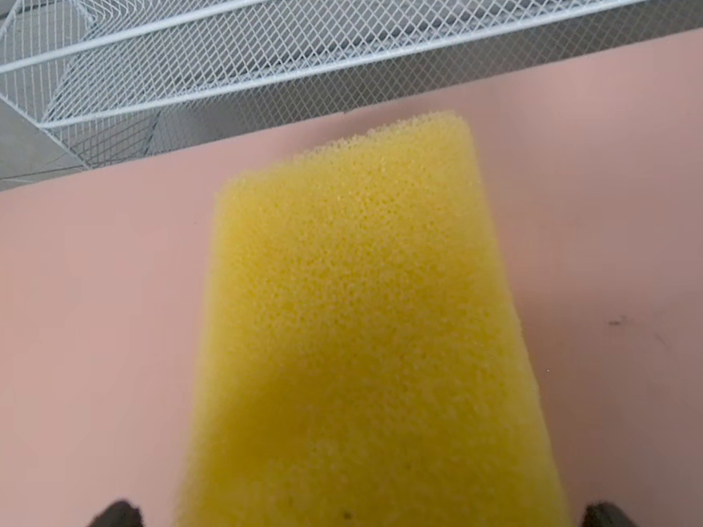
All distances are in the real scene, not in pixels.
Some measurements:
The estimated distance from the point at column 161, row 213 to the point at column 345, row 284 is 10.9 cm.
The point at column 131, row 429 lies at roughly 15.1 cm from the camera.
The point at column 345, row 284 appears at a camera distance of 11.1 cm.
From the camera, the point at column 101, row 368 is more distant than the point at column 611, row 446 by 5.7 cm.
